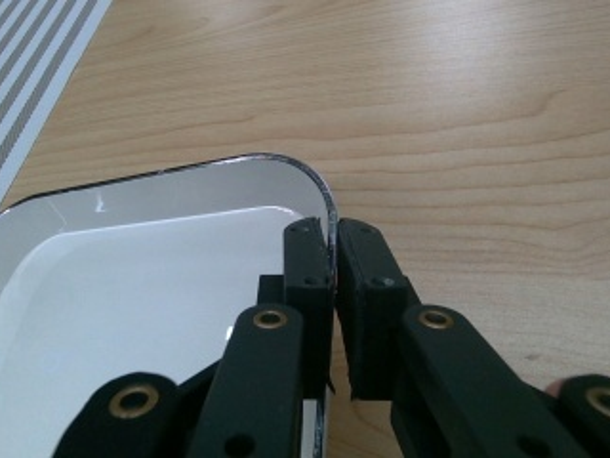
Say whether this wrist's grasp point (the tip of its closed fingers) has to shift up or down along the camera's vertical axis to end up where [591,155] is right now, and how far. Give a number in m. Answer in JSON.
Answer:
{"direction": "up", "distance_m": 0.034}

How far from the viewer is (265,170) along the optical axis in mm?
141

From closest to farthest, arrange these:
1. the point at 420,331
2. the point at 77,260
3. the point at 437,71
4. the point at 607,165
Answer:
1. the point at 420,331
2. the point at 607,165
3. the point at 77,260
4. the point at 437,71

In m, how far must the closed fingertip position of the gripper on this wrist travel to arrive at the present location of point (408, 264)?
0.048

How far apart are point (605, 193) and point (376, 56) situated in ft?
0.394

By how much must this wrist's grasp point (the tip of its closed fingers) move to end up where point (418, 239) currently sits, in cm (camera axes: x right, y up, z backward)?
(3.5, 0.3, -4.0)

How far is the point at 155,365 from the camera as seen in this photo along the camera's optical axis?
134 millimetres

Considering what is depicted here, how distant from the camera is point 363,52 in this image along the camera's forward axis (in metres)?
0.214

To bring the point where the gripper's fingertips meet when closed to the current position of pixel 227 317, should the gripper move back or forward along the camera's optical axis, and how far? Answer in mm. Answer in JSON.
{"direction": "forward", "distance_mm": 23}

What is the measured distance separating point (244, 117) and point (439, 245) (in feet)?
0.379

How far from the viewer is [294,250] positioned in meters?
0.085

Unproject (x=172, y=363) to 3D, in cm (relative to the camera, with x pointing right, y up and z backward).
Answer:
(-4.3, -4.3, -13.2)

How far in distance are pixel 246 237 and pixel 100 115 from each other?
145mm

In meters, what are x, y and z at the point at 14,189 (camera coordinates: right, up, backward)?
(-0.158, 0.021, -0.219)

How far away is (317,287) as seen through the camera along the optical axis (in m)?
0.074

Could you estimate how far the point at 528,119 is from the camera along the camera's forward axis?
6.68 inches

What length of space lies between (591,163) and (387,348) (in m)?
0.129

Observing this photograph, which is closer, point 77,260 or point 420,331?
point 420,331

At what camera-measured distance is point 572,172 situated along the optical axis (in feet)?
0.502

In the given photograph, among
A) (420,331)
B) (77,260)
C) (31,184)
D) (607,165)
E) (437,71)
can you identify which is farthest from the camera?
(31,184)

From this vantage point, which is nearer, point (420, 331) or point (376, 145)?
point (420, 331)

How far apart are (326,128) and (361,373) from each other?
13.7cm

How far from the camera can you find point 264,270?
0.142 metres

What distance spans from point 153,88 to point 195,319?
0.517ft

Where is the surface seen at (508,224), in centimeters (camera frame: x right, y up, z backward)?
(7.2, 0.2, -14.8)

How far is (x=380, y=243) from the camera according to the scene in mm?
90
